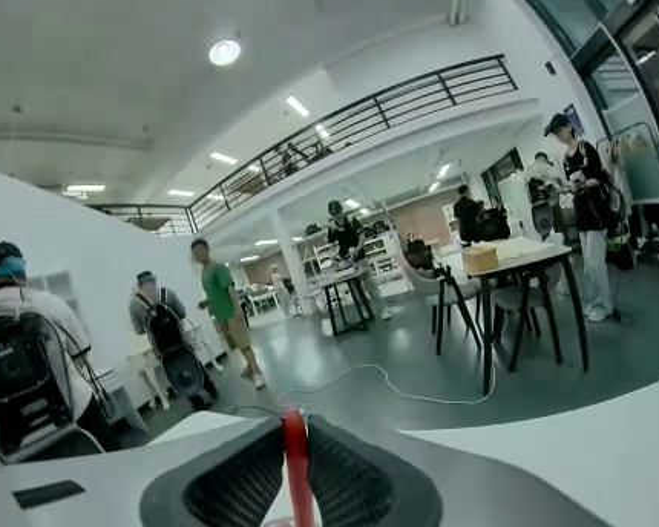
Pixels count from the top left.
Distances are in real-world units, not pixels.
The straight-line distance between the spot at pixel x=296, y=342 and the spot at pixel x=250, y=403 is 1.45 m.
Of the two, the spot at pixel x=296, y=342 and the spot at pixel x=215, y=123, the farther is the spot at pixel x=215, y=123.
The estimated depth of the spot at pixel x=250, y=403 from the camera is 1.76 m.
